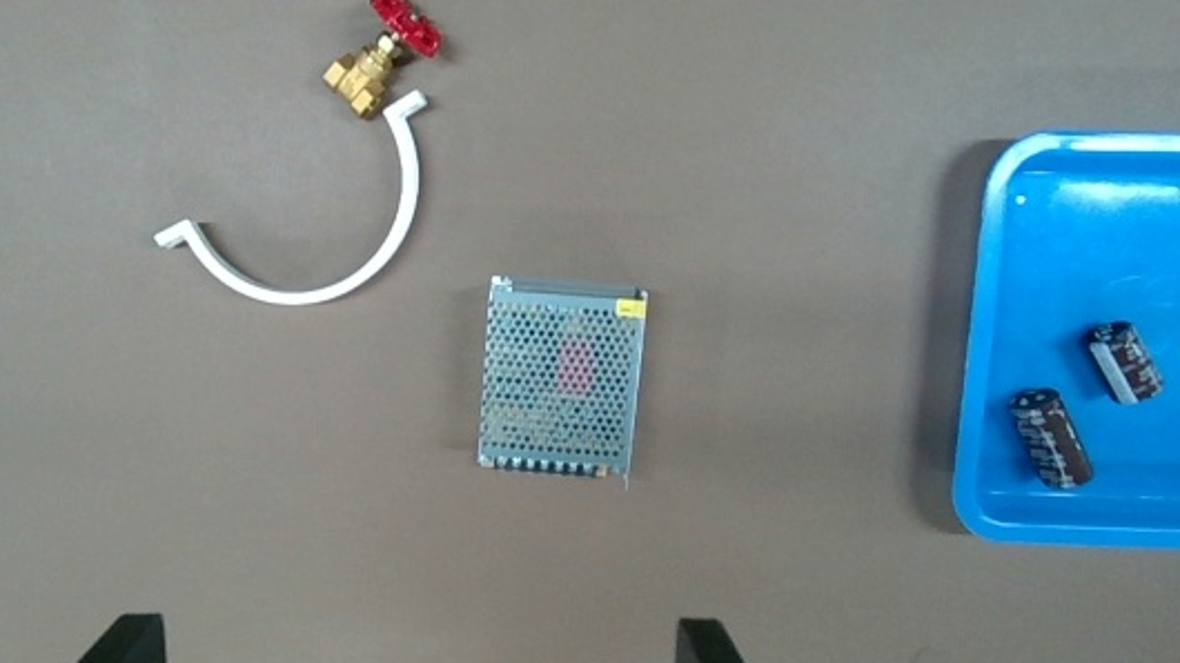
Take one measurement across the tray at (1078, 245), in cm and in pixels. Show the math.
Real span ~ 26.0 cm
Edges: (1066, 134), (1066, 541)
Span in the image = 541 - 134 = 407 px
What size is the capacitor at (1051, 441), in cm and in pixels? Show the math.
Real span ~ 6.6 cm
Edges: (1029, 391), (1072, 486)
Span in the image = sqrt((1072 - 1029)**2 + (486 - 391)**2) = 104 px
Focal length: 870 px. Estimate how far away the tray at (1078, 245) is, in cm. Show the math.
Distance = focal length * real span / span in the image = 870 * 26.0 / 407 = 55.6 cm
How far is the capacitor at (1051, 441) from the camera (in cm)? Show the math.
Distance = focal length * real span / span in the image = 870 * 6.6 / 104 = 55.2 cm
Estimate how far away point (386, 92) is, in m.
0.564
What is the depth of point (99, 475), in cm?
61.4
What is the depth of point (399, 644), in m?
0.623
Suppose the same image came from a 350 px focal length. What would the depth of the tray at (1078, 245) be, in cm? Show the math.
Distance = focal length * real span / span in the image = 350 * 26.0 / 407 = 22.4 cm
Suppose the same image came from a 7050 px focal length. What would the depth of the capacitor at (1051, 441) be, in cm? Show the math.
Distance = focal length * real span / span in the image = 7050 * 6.6 / 104 = 447.4 cm
